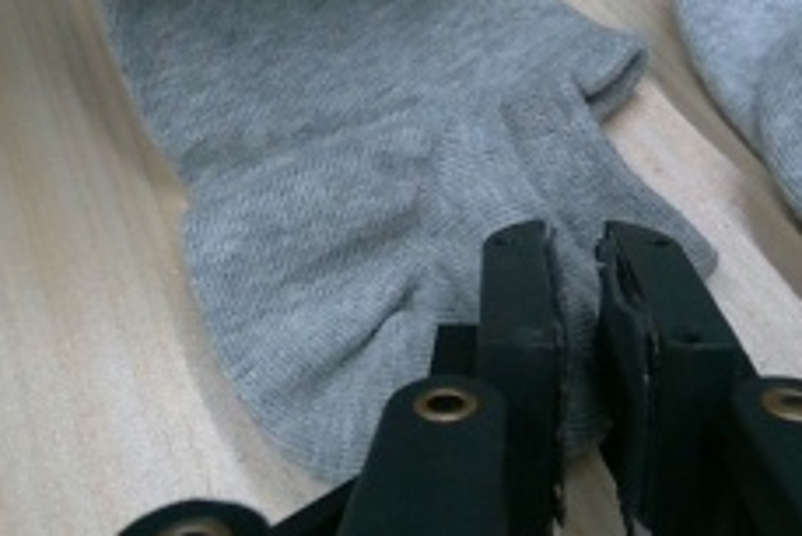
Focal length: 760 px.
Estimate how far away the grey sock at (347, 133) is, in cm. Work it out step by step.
True size: about 7.8 cm
Endpoints: (189, 187), (631, 39)
Size in pixels = sqrt((631 - 189)^2 + (187 - 39)^2) = 466 px
Distance from the camera = focal length * true size / size in pixels = 760 * 7.8 / 466 = 12.7 cm
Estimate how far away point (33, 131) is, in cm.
14.3
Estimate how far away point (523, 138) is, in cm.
11.2
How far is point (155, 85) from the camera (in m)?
0.122
